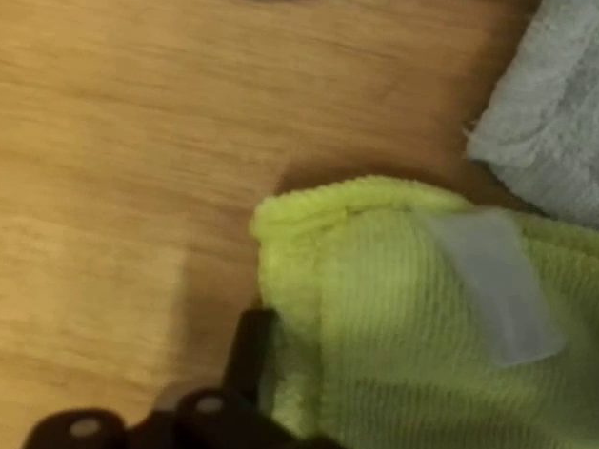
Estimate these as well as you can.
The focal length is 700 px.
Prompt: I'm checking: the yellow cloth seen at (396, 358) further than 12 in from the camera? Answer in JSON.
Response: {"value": false}

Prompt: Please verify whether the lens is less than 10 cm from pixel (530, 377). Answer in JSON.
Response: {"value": false}

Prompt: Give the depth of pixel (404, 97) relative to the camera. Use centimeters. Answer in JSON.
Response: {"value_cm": 15.6}

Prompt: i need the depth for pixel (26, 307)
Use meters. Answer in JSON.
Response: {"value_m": 0.175}

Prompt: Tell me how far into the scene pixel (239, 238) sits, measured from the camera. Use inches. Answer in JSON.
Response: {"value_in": 6.5}

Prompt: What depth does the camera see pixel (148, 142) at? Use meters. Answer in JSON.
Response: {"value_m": 0.163}

